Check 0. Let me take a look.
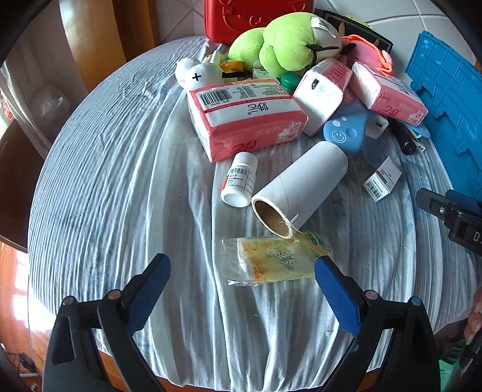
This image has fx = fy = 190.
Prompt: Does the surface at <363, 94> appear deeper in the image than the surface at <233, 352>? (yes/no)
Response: Yes.

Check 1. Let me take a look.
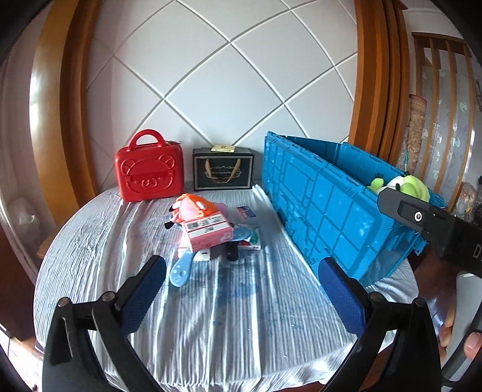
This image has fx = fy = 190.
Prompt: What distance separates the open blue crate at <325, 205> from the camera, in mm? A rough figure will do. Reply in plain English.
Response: 348 millimetres from the camera.

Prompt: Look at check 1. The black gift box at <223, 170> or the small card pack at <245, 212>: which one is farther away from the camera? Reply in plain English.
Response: That's the black gift box.

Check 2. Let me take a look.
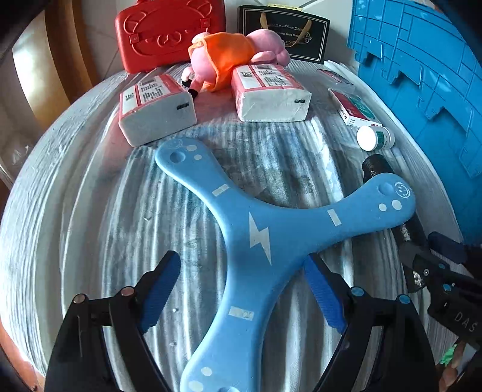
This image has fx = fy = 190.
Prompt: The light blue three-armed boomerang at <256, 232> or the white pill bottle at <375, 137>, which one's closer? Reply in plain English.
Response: Going with the light blue three-armed boomerang.

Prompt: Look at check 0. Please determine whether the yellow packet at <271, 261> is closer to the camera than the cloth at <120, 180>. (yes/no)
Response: Yes.

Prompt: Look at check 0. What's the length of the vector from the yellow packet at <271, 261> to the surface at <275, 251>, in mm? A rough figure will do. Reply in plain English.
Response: Close to 10 millimetres.

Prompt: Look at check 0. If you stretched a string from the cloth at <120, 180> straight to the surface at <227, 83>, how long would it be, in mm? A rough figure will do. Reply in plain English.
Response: approx 170 millimetres

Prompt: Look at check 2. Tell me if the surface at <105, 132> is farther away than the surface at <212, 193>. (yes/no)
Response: Yes.

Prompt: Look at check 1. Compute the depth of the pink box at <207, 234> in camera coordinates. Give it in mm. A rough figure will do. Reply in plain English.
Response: Somewhere near 449 millimetres.

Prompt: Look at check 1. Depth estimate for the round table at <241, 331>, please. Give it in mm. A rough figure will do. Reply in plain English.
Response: I'd estimate 330 millimetres.

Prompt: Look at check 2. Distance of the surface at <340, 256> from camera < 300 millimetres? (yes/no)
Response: Yes.

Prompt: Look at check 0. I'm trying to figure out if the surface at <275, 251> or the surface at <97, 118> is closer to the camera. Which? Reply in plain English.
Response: The surface at <275, 251> is nearer.

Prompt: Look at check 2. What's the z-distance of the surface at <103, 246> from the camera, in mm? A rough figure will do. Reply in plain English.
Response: I'd say 133 millimetres.

